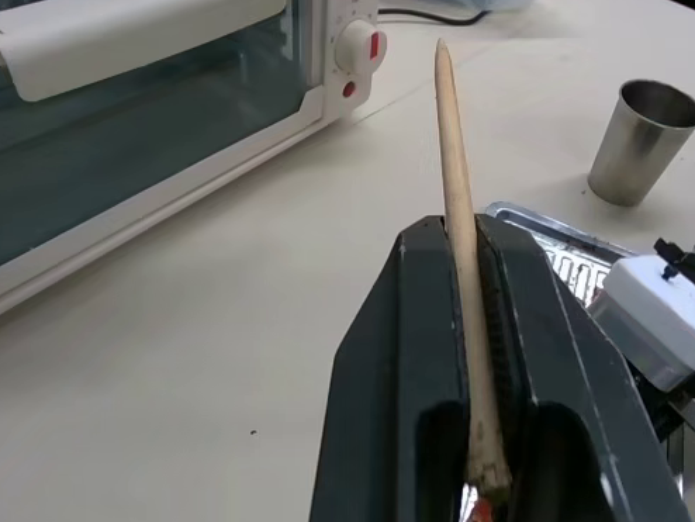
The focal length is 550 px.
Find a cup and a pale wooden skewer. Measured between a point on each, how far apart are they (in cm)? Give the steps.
Cup: pixel (640, 149), depth: about 39.7 cm
Pale wooden skewer: pixel (488, 473), depth: about 6.3 cm
Gap across the image: about 17.0 cm
Depth gap = 39.7 - 6.3 = 33.4 cm
Straight-line distance = sqrt(gap across the image^2 + depth gap^2) = sqrt(17.0^2 + 33.4^2) = 37.5 cm
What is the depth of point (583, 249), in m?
0.378
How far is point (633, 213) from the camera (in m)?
0.421
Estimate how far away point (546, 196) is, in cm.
42.2
